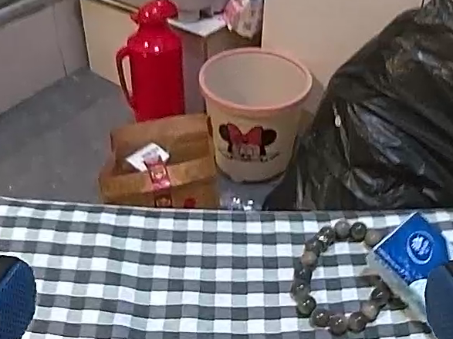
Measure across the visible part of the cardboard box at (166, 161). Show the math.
Actual size ≈ 17.5 cm
Opposite edges: (108, 161), (214, 161)
Apparent size = 214 − 108 = 106 px
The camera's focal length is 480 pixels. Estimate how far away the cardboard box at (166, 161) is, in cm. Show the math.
Depth = focal length × actual size / apparent size = 480 × 17.5 / 106 = 79.2 cm
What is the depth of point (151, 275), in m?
0.29
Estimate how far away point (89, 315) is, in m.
0.26
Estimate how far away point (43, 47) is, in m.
1.28
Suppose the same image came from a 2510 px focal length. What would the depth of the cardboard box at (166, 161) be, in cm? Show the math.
Depth = focal length × actual size / apparent size = 2510 × 17.5 / 106 = 414.4 cm
